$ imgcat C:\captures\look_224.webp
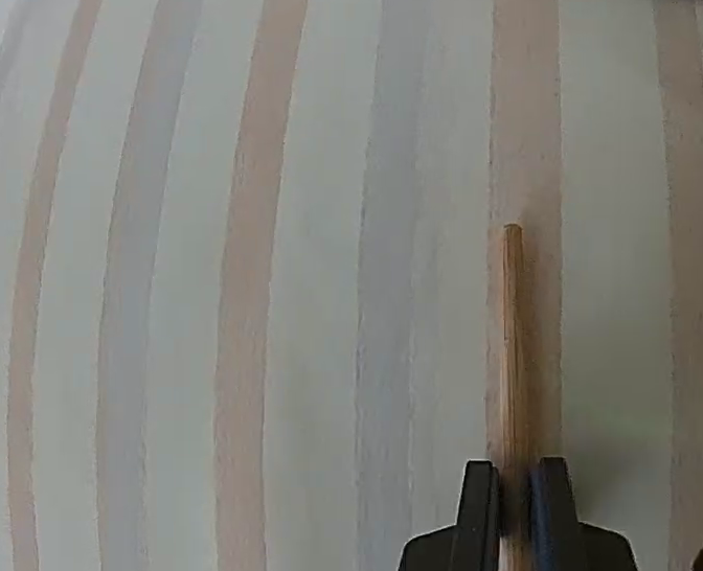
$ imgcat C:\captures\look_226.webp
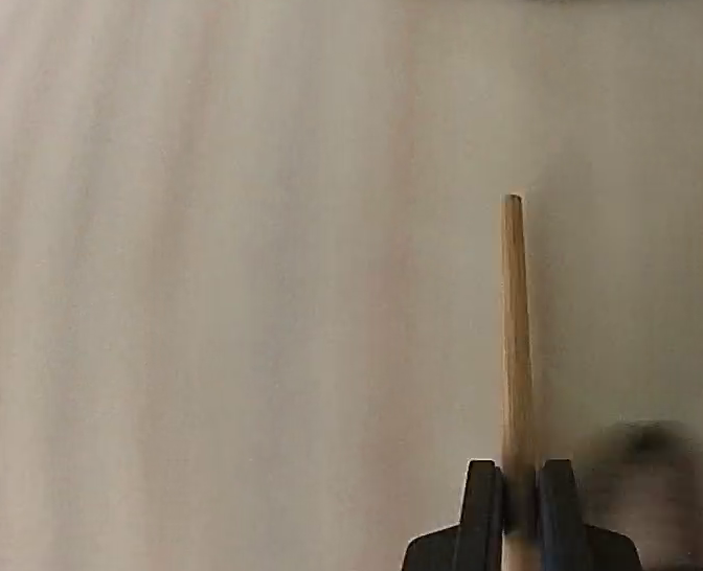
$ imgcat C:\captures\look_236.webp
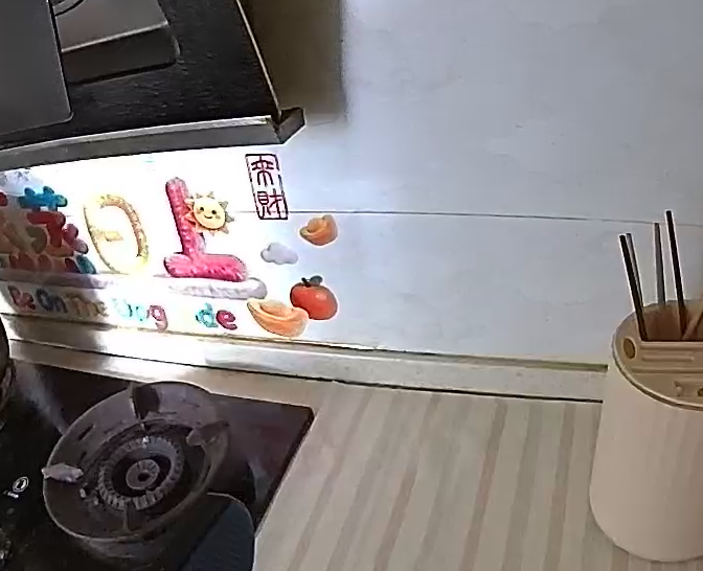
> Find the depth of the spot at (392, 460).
26.5 inches.
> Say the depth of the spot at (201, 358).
34.4 inches.
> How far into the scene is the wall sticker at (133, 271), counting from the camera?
33.6 inches.
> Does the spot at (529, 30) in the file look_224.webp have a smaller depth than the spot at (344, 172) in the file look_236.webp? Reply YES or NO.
YES.
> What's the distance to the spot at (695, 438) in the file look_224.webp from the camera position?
4.4 inches.
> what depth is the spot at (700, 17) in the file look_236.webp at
17.5 inches.
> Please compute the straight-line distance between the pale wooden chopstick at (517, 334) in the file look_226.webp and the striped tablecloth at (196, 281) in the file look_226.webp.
3.5 inches.
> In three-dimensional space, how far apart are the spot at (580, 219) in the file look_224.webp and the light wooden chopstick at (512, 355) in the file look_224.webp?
1.3 inches.
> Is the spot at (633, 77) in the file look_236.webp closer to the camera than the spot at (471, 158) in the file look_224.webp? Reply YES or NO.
NO.
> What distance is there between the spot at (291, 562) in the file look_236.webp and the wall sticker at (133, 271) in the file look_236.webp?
18.0 inches.
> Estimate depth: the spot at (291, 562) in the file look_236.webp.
23.1 inches.
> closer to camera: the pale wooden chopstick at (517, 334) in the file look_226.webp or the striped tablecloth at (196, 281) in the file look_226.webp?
The pale wooden chopstick.
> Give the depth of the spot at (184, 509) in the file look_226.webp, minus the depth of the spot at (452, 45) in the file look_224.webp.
0.8 inches.
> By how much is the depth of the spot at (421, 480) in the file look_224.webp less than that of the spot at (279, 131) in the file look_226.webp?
1.7 inches.
